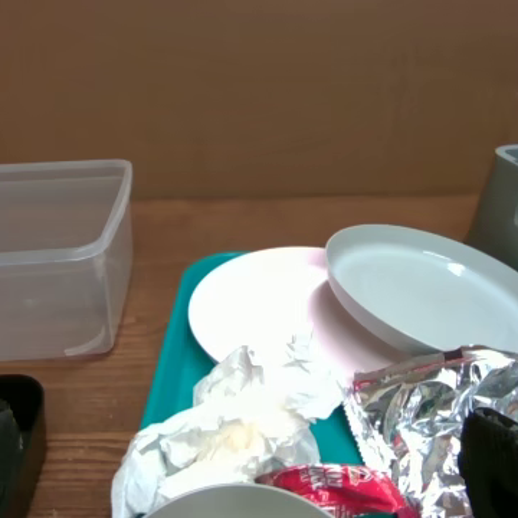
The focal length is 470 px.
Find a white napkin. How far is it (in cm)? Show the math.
Pixel: (272, 389)
Opposite edges: (129, 449), (343, 386)
Size in pixels = √((343 - 129)² + (449 - 386)²) = 223 px
Physical size ≈ 11.8 cm
Depth = focal length × physical size / size in pixels = 470 × 11.8 / 223 = 24.9 cm
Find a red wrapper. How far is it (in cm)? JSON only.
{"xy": [351, 489], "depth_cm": 23.7}
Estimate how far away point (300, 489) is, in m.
0.240
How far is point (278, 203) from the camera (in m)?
0.607
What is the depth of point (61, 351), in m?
0.357
